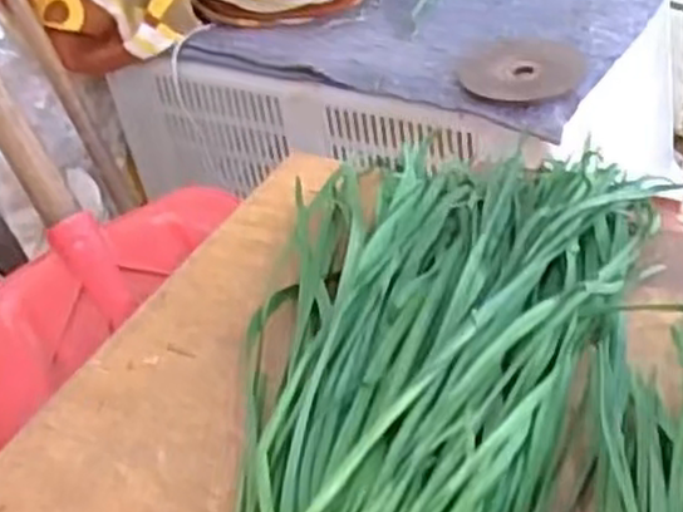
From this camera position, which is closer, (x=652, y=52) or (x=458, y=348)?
(x=458, y=348)

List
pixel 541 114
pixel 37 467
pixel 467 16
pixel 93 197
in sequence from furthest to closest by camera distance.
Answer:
pixel 93 197 → pixel 467 16 → pixel 541 114 → pixel 37 467

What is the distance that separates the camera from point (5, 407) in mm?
835

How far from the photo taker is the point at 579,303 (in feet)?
1.969

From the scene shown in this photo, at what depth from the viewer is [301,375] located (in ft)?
1.852

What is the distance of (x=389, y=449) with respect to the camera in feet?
1.705

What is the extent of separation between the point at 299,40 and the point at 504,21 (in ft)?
0.747

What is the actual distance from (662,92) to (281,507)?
0.845 meters

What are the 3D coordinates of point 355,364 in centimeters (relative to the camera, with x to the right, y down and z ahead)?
(1.0, 6.7, 59.0)

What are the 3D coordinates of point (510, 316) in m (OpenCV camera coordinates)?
(0.108, 0.039, 0.596)

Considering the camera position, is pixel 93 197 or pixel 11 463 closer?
pixel 11 463

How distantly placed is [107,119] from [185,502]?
0.752 meters

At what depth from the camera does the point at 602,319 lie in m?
0.625

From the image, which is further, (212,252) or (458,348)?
(212,252)

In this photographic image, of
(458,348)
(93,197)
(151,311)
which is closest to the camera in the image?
(458,348)

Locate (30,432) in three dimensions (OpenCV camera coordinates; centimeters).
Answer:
(-20.7, 11.8, 67.4)

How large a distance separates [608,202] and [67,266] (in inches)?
18.46

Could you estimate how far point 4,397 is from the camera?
837 mm

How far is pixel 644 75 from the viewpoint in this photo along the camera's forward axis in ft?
3.587

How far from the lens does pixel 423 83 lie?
36.53 inches

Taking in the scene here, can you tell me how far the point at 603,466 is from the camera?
20.18 inches

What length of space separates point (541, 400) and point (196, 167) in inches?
29.08

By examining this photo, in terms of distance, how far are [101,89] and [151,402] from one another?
0.676 metres
